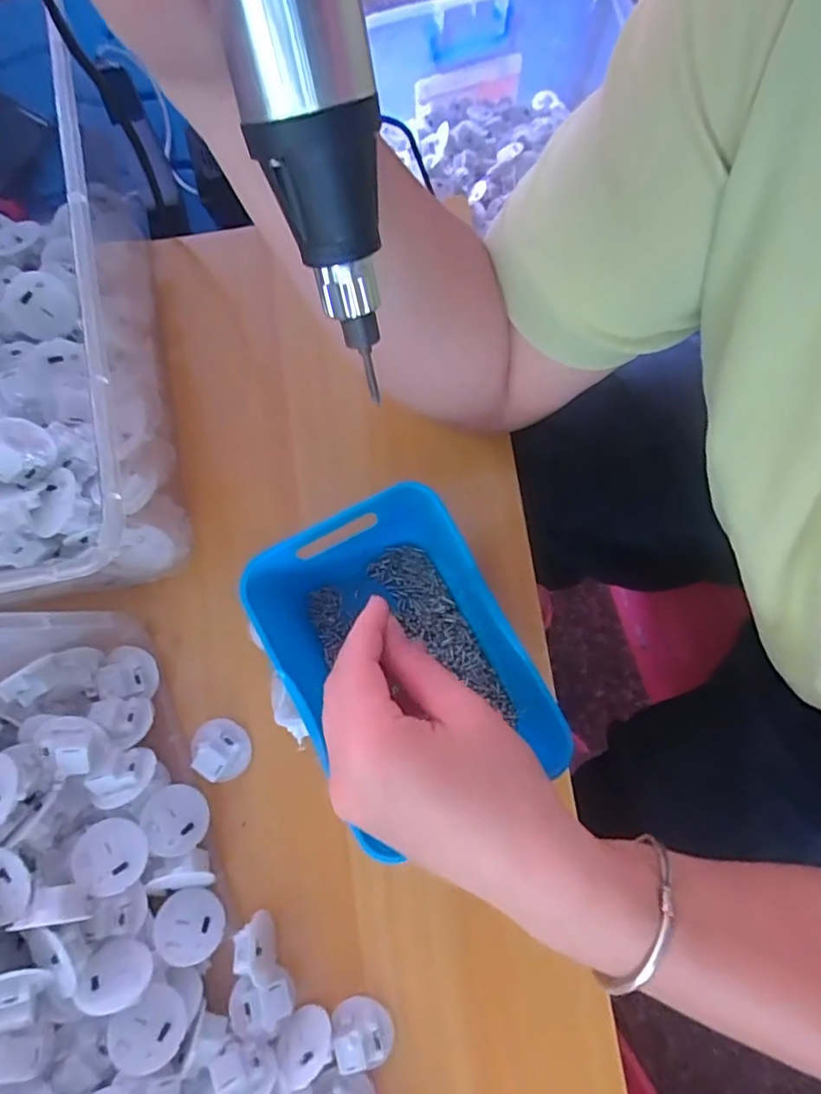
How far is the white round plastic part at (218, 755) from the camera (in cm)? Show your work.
Opposite edges: (221, 718), (221, 783)
Real span ≈ 3.5 cm
Span in pixels = 783 - 718 = 65 px
Focal length ≈ 620 px
Depth = focal length * real span / span in pixels = 620 * 3.5 / 65 = 33.4 cm
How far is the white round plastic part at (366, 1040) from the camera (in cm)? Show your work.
Opposite edges: (361, 995), (361, 1073)
Real span ≈ 3.9 cm
Span in pixels = 1073 - 995 = 78 px
Depth = focal length * real span / span in pixels = 620 * 3.9 / 78 = 31.0 cm
